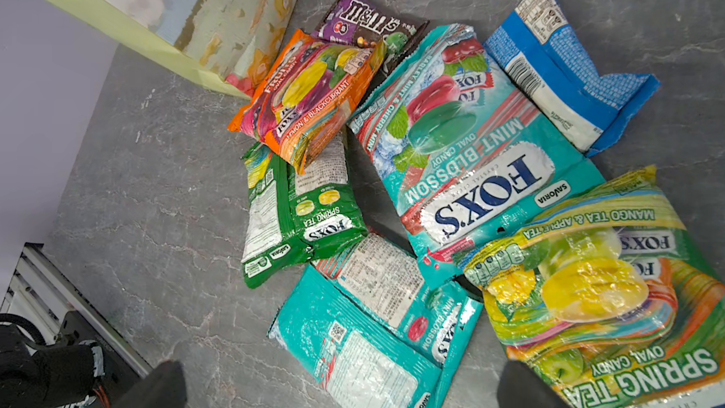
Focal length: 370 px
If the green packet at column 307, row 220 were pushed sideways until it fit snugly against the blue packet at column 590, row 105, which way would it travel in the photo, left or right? right
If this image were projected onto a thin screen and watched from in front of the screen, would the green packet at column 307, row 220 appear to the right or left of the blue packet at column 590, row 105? left
